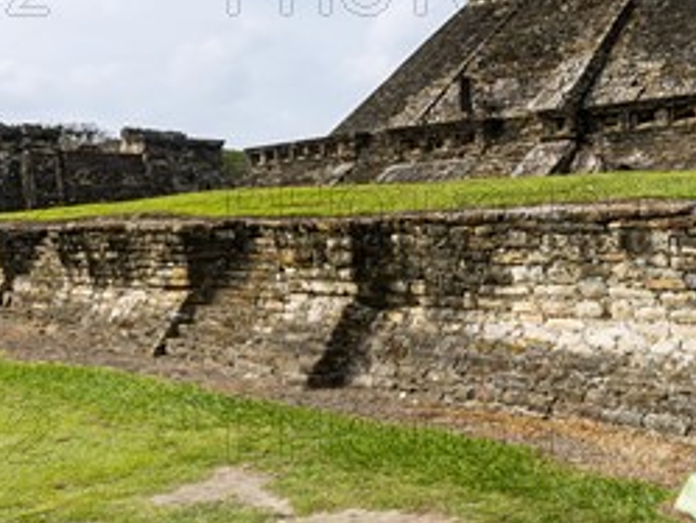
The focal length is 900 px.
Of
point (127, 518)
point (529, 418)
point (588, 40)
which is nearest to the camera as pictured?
point (127, 518)

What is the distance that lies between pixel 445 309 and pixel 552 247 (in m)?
1.45

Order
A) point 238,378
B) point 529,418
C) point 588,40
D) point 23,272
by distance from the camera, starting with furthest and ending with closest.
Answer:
point 588,40 → point 23,272 → point 238,378 → point 529,418

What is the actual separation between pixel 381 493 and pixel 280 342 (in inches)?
161

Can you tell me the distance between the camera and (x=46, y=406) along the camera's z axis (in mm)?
9719

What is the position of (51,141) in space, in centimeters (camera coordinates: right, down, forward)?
(-1057, -452, 3483)

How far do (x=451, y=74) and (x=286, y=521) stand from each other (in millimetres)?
18749

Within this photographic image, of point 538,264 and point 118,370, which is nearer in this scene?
point 538,264

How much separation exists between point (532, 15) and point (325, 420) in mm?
17786

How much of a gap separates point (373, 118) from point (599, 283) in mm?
17439

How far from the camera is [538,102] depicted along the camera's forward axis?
18.9m

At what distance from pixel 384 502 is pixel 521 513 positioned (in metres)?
0.90

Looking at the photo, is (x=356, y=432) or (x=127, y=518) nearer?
(x=127, y=518)

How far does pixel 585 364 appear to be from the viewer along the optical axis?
704 centimetres

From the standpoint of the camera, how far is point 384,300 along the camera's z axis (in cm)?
932

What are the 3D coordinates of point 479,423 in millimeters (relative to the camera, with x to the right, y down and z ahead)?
(1078, 1286, 7423)

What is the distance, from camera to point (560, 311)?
7.42m

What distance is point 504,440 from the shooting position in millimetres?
6852

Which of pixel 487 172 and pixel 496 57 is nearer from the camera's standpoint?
pixel 487 172

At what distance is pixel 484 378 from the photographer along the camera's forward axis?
7.83m

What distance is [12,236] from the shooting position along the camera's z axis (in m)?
16.7

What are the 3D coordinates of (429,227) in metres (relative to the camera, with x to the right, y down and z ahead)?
(0.78, -0.32, 8.61)

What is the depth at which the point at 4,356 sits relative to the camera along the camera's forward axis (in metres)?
13.3
